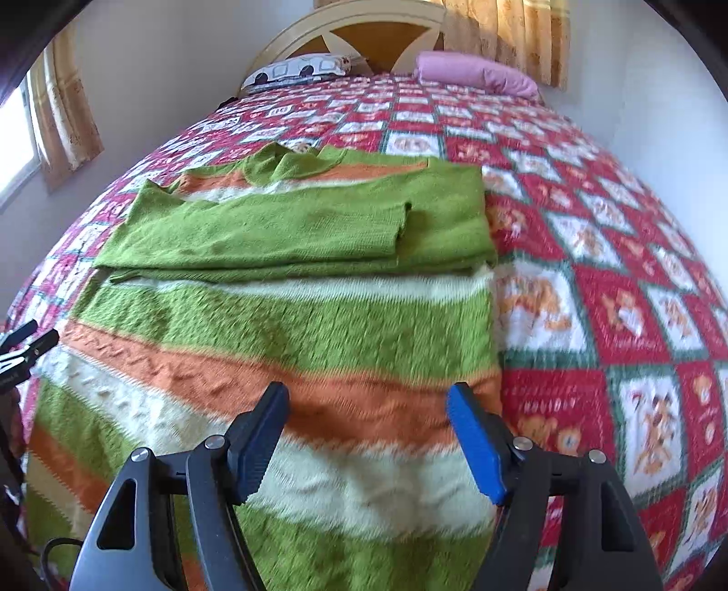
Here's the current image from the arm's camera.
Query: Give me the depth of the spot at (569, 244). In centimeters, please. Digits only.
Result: 19.6
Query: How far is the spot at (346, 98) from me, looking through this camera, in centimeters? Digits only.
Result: 62.2
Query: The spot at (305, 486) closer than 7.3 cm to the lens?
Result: No.
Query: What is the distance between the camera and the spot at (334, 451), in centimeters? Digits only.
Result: 10.5
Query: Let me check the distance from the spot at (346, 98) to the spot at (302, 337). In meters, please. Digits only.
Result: 0.784
